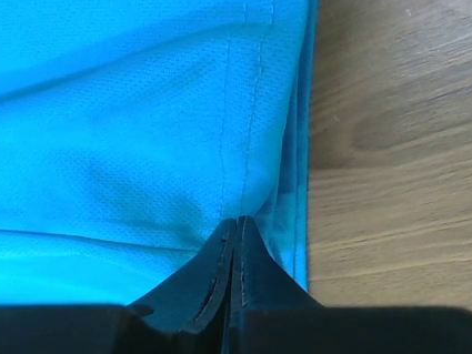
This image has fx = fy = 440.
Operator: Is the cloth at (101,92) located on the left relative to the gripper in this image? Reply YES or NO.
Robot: YES
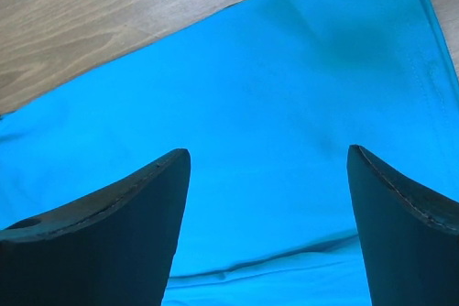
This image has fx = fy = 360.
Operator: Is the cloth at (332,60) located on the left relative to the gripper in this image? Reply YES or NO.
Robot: NO
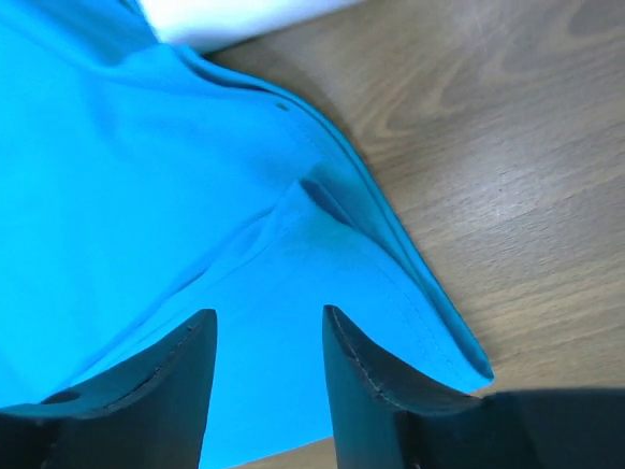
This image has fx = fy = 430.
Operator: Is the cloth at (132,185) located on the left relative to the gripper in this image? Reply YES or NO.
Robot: YES
